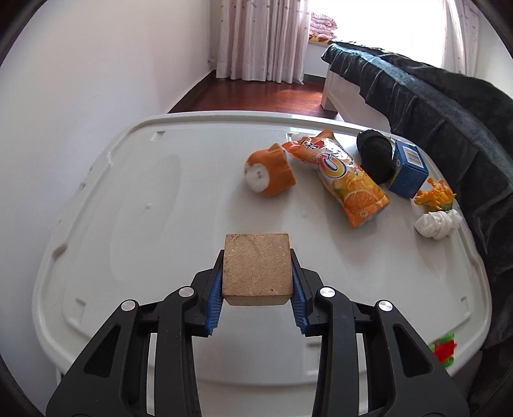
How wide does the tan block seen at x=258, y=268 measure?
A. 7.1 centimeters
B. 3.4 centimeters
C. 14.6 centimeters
B. 3.4 centimeters
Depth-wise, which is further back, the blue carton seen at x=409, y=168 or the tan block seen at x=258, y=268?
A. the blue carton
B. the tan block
A. the blue carton
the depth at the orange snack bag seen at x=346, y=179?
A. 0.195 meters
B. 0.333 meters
A. 0.195 meters
